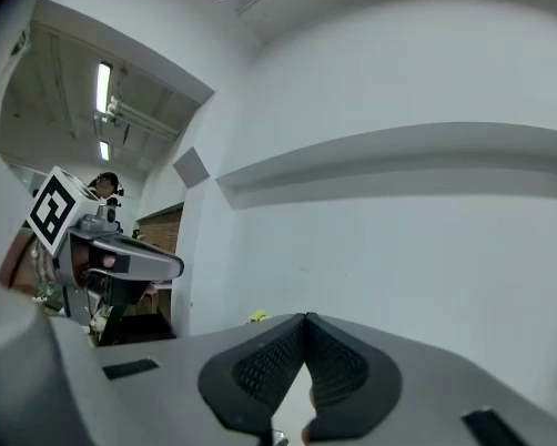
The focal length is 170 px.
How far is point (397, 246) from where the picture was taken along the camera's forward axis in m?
0.443

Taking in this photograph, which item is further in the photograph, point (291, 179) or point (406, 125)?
point (291, 179)

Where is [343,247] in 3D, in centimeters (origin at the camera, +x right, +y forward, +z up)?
(23.2, 56.5, -9.0)

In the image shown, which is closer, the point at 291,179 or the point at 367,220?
the point at 367,220

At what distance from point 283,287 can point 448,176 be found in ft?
2.506

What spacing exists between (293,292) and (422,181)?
0.647 meters

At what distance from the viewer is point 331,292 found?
22.06 inches

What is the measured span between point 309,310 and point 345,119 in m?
0.716

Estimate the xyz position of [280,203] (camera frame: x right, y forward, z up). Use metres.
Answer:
(0.007, 0.811, 0.094)

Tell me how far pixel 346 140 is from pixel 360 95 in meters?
0.193

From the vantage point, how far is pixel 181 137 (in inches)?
90.13

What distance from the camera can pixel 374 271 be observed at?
477mm

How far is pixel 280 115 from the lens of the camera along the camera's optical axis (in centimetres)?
72.5

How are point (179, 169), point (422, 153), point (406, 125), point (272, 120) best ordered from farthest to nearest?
point (179, 169), point (272, 120), point (422, 153), point (406, 125)

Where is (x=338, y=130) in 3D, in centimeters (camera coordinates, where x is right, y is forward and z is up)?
(18.9, 49.4, 31.2)

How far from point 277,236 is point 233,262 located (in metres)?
0.359

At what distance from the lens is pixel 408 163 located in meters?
0.459

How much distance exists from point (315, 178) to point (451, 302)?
26.82 inches

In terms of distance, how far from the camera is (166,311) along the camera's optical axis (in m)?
1.596

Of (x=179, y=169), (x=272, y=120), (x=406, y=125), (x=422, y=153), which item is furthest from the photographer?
(x=179, y=169)

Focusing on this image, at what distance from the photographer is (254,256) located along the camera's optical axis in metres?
0.856

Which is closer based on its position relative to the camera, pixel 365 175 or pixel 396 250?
pixel 396 250

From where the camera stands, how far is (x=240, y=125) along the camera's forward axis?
3.151 feet
